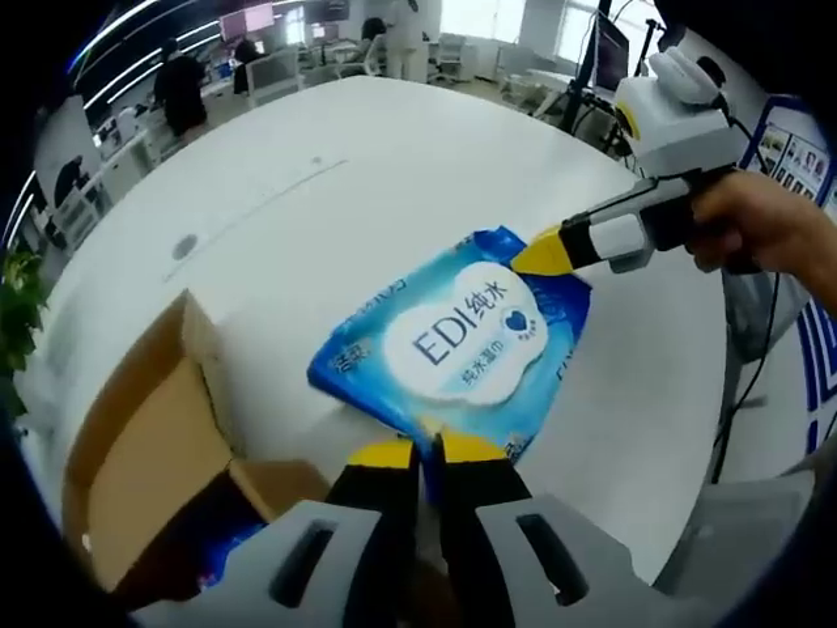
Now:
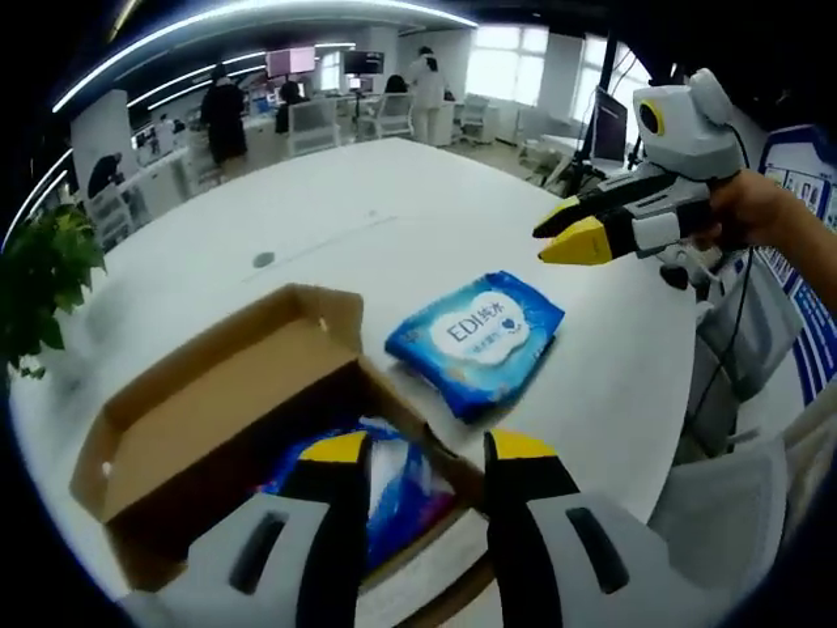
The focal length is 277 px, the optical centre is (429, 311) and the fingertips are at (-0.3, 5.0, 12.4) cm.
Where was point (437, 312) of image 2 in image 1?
[393, 306]
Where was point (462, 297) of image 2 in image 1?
[436, 276]
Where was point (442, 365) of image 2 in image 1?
[407, 414]
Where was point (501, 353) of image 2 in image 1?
[510, 380]
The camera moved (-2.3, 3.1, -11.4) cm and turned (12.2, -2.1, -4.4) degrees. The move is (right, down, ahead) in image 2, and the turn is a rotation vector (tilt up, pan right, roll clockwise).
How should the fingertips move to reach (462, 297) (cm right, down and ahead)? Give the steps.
Same point in image 1: (436, 276)
Lens distortion: small
With the camera's turn undone = (436, 276) rotated by (-12.2, 2.1, 4.4) degrees = (447, 336)
Shift in y = 336 − 297 = 39 px
Pixels from centre = 336 − 311 = 25 px
Depth = (focal length × move down − pixels from centre × move ahead) / shift = (277 × 3.1 − 25 × (-11.4)) / 39 = (858.7 − (-285)) / 39 = 1143.7 / 39 = 29.3 cm
Right of the camera = (x − centre x) × depth / focal length = (462 − 429) × 29.3 / 277 = 3.5 cm
Down from the camera = (y − centre y) × depth / focal length = (297 − 311) × 29.3 / 277 = -1.5 cm
Offset = (right, down, depth) − fingertips = (3.5, -1.5, 29.3) − (-0.3, 5.0, 12.4) = (3.8, -6.5, 16.9) cm
Between the fingers? no
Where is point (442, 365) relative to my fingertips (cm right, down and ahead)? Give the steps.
Same point in image 1: (407, 414)
Lens distortion: small
With the camera's turn undone = (407, 414) rotated by (-12.2, 2.1, 4.4) degrees = (404, 486)
Shift in y = 486 − 365 = 121 px
Pixels from centre = 486 − 311 = 175 px
Depth = (focal length × move down − pixels from centre × move ahead) / shift = (277 × 3.1 − 175 × (-11.4)) / 121 = (858.7 − (-1995)) / 121 = 2853.7 / 121 = 23.6 cm
Right of the camera = (x − centre x) × depth / focal length = (442 − 429) × 23.6 / 277 = 1.1 cm
Down from the camera = (y − centre y) × depth / focal length = (365 − 311) × 23.6 / 277 = 4.6 cm
Offset = (right, down, depth) − fingertips = (1.1, 4.6, 23.6) − (-0.3, 5.0, 12.4) = (1.4, -0.4, 11.2) cm
Between the fingers? no
